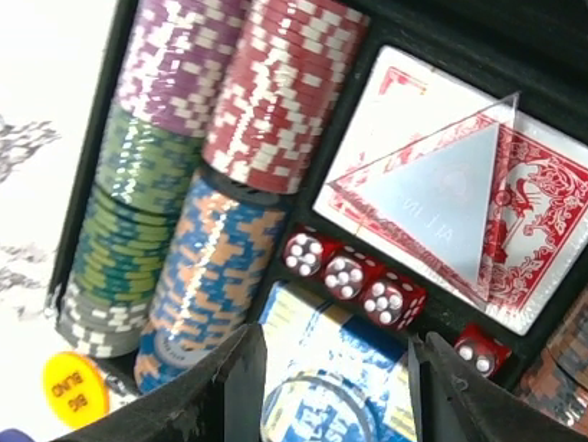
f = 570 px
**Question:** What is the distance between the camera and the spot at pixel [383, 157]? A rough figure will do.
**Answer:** 8 inches

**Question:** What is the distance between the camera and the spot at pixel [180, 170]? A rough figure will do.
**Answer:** 9 inches

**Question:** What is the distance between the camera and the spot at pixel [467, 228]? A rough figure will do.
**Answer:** 7 inches

